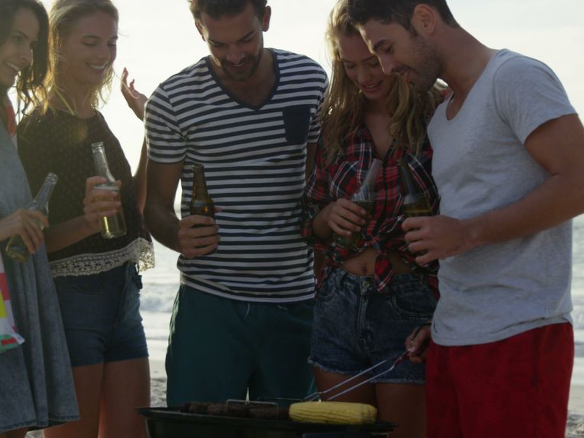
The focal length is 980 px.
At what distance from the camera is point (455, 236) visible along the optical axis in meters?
2.87

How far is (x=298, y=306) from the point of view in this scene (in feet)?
12.8

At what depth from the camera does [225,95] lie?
384 centimetres

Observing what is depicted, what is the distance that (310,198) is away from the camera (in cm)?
364

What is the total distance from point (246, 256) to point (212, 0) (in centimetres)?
98

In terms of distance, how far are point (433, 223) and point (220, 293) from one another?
1.22 meters

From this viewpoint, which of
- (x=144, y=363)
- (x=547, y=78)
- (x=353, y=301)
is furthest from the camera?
(x=144, y=363)

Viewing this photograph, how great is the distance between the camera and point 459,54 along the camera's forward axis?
9.98 ft

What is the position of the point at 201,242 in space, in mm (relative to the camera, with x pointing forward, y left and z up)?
(3545, 327, -85)

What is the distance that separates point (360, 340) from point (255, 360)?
2.19 ft

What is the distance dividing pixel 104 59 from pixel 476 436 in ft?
6.70

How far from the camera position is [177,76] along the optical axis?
3902 millimetres

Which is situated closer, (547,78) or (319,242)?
(547,78)

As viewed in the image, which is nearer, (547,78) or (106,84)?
(547,78)

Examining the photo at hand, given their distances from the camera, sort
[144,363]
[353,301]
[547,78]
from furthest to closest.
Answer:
[144,363]
[353,301]
[547,78]

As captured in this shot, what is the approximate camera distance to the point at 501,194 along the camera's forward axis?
2.92m

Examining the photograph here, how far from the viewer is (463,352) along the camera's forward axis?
2.99 m

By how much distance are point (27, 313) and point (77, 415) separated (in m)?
0.41

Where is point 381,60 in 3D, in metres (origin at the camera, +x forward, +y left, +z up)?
(3.13, -0.29, 0.51)

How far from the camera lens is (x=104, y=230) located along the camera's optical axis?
352cm

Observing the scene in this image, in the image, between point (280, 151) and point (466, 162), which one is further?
point (280, 151)

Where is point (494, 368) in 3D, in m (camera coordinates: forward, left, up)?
(2.89, -0.60, -0.44)

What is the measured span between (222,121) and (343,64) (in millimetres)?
557
